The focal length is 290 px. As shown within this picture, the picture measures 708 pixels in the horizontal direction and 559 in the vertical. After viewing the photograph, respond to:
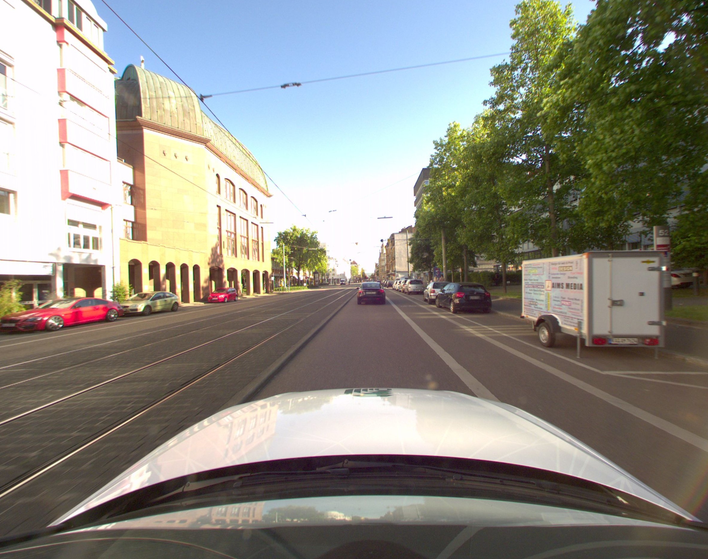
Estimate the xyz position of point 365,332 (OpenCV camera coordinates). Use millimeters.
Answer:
(369, 1599, 8795)

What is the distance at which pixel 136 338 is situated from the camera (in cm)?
924

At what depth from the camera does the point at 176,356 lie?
656 centimetres

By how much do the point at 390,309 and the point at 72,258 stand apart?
1788 cm

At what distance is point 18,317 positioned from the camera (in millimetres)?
12640

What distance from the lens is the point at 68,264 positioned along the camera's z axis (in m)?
16.5

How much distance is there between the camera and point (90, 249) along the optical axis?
19428mm

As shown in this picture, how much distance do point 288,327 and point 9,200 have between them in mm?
15782

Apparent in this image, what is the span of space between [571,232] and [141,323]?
24.3 meters

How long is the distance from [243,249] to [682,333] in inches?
1573

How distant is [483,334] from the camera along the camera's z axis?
818 cm

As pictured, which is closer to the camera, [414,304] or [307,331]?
[307,331]

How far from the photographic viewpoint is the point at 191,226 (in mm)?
28827

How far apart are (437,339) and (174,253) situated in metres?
25.0

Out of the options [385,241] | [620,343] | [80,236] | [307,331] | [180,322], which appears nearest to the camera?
[620,343]

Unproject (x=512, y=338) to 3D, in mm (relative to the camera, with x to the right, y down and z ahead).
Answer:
(4137, 1528, 7404)

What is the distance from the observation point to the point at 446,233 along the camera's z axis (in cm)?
3104

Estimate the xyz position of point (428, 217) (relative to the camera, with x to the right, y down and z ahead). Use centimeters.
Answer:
(736, -595, 2799)

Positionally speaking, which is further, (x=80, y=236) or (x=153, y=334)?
(x=80, y=236)

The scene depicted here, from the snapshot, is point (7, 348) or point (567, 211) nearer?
point (7, 348)

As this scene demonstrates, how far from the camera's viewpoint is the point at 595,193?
1025 centimetres

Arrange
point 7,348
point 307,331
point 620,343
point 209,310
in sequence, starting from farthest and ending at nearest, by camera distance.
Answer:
point 209,310 → point 7,348 → point 307,331 → point 620,343

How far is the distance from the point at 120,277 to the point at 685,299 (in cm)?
3084
